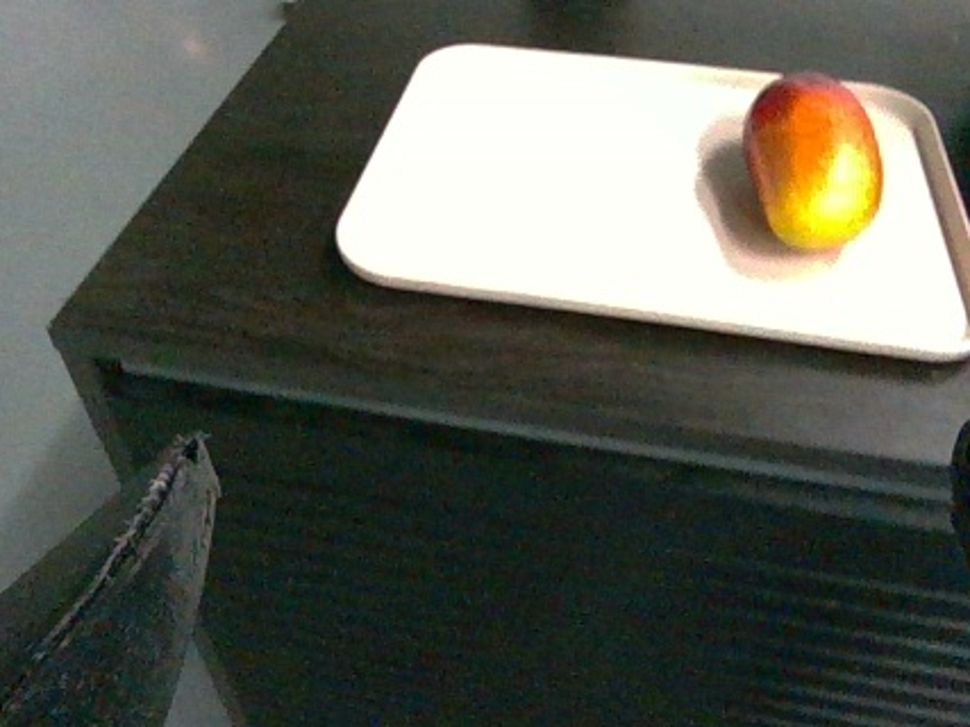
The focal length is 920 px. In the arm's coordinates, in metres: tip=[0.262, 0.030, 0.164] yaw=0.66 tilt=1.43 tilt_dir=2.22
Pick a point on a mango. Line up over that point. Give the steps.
Mango: pixel (814, 157)
Spot straight below the gripper: below the picture
Error right in the picture: about 0.148 m
Error up in the picture: about 0.292 m
Picture right, in the arm's axes = (cos(yaw), sin(yaw)) = (cos(0.66), sin(0.66)) = (0.790, 0.613)
Picture up, in the arm's axes = (-sin(yaw), cos(yaw)) = (-0.613, 0.790)
Move = error right * picture right + error up * picture up = 0.148 * (0.790, 0.613) + 0.292 * (-0.613, 0.790) = (-0.062, 0.321) m
New position = tip + move = (0.262, 0.030) + (-0.062, 0.321) = (0.200, 0.351) m
Length of the move = sqrt((-0.062)^2 + 0.321^2) = 0.327 m
Already lined up (within 0.02 m)? 0.327 >= 0.02, so no
